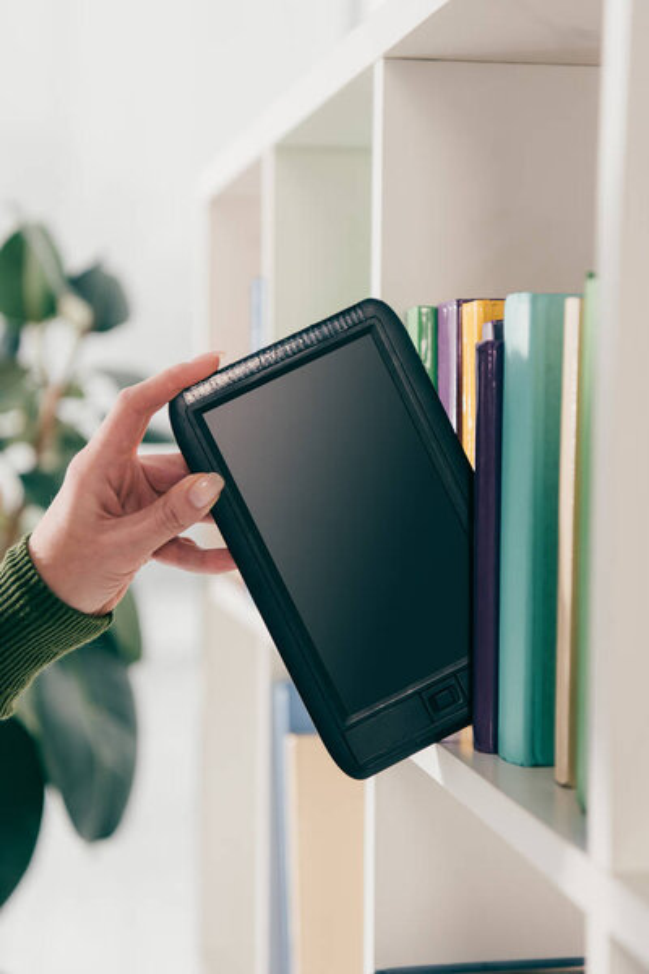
spatial distance the green book at [584, 518] to the yellow book at [565, 555] (cm): 2
measured depth of the e-reader (cm): 82
physical length of the purple book at [485, 538] (cm): 19
the e-reader width estimate (cm): 11
object length the yellow book at [565, 555] (cm): 20
